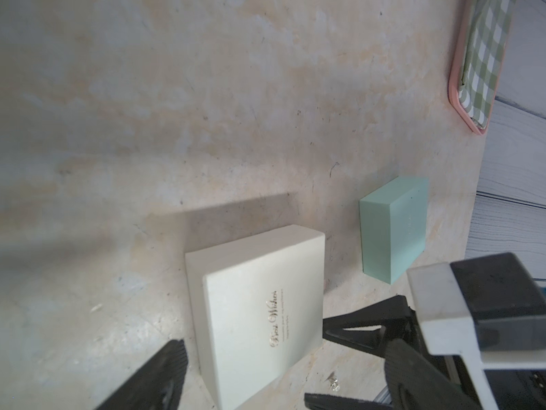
**Okay, so there's the cream-white box at (x=256, y=278). Is the mint-green box at (x=392, y=208) farther from the camera than that, or closer?**
farther

**is the gripper more than 3 cm off target relative to the cream-white box at (x=256, y=278)?**
no

**On which side of the mint-green box at (x=392, y=208) do the gripper's jaws appear in the photo, left or right?**
left

**To bring the mint-green box at (x=392, y=208) over to the cream-white box at (x=256, y=278), does the robot need to move it down or up in the image?**
down

